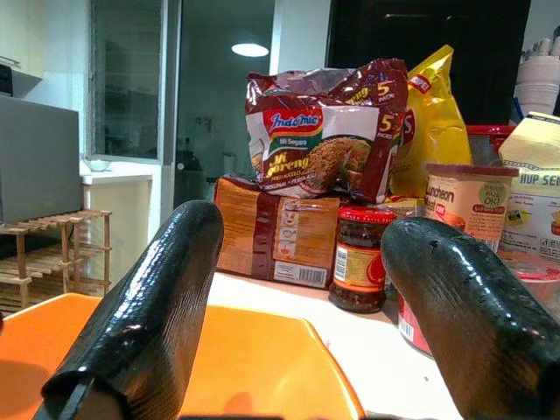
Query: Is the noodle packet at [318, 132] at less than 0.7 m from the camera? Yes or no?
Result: Yes
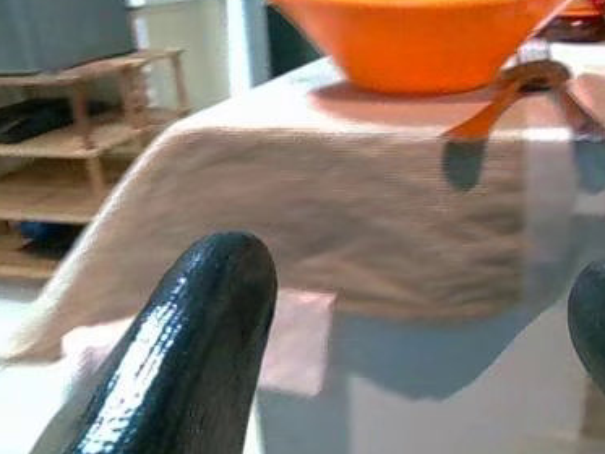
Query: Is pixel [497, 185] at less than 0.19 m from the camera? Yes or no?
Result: No
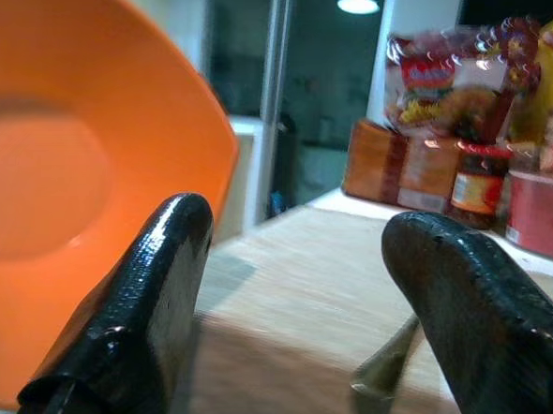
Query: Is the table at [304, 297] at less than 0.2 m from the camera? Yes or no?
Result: No
